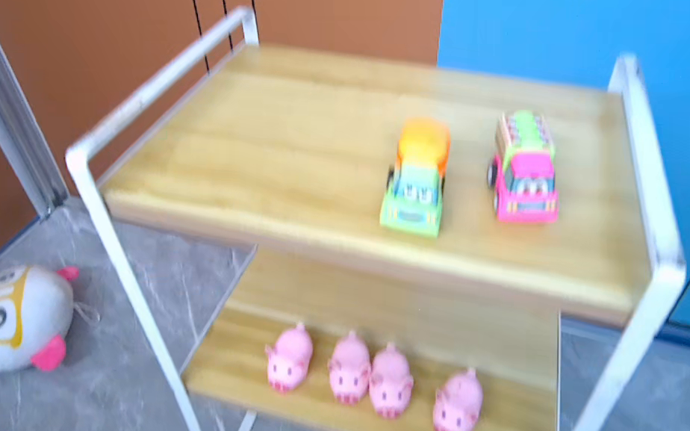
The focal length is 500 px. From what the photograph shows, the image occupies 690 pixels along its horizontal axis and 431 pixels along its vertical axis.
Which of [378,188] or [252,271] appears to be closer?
[378,188]

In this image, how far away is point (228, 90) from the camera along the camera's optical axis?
36.9 cm

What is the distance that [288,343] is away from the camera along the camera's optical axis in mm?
384

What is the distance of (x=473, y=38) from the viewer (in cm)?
50.3

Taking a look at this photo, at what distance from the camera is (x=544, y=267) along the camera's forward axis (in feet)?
0.764

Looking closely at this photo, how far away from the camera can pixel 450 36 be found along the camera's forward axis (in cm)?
51.0

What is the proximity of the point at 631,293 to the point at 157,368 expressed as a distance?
0.531 m

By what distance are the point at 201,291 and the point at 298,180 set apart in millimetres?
444

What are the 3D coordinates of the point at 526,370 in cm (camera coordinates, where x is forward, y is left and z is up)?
(38.9, -14.6, -11.7)

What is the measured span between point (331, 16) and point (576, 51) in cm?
24.4

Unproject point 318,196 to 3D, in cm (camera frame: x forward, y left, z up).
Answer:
(27.6, 1.4, 0.8)

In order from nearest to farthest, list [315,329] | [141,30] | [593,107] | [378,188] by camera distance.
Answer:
[378,188], [593,107], [315,329], [141,30]

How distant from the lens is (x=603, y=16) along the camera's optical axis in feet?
1.487

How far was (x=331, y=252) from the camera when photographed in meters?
0.252

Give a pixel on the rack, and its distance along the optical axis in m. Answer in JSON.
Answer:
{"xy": [287, 139], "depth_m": 0.321}

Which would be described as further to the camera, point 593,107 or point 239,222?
point 593,107

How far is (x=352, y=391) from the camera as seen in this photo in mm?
363

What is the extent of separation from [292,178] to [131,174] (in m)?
0.092
